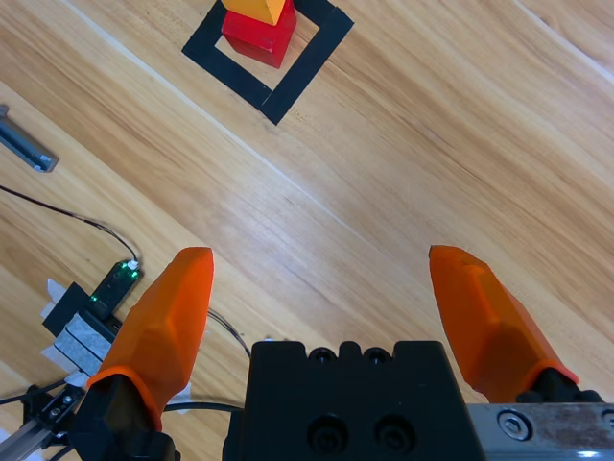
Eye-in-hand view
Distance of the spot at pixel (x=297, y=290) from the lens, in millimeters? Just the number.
333
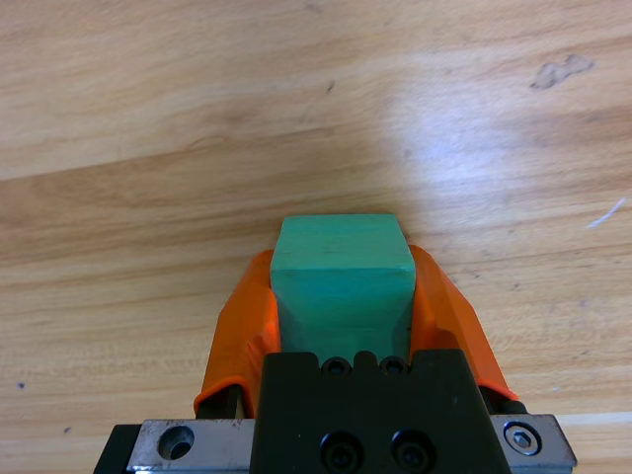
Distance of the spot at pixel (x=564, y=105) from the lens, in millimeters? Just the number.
122
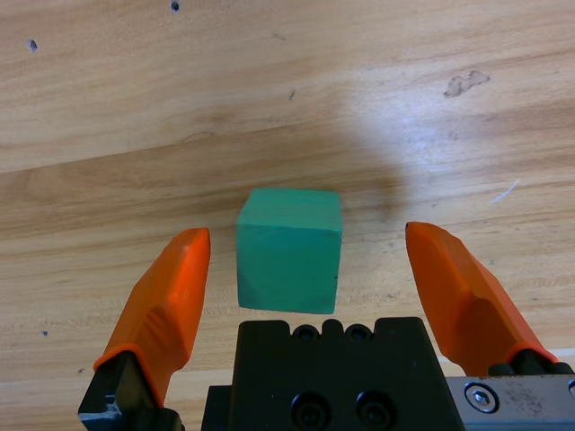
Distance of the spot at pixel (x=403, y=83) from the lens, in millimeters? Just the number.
145
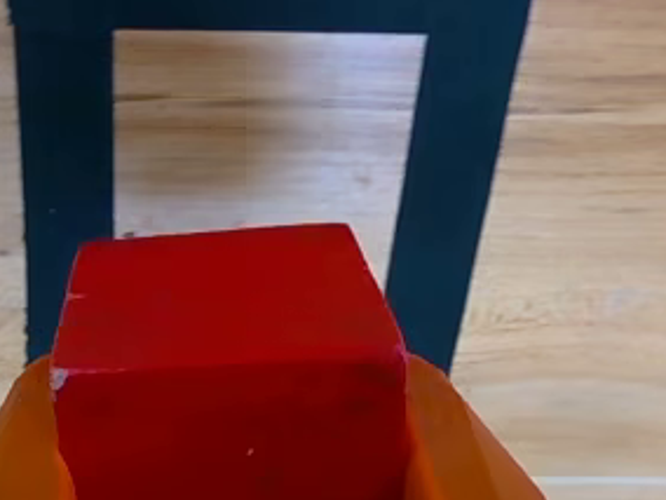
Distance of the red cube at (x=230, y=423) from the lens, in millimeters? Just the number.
108
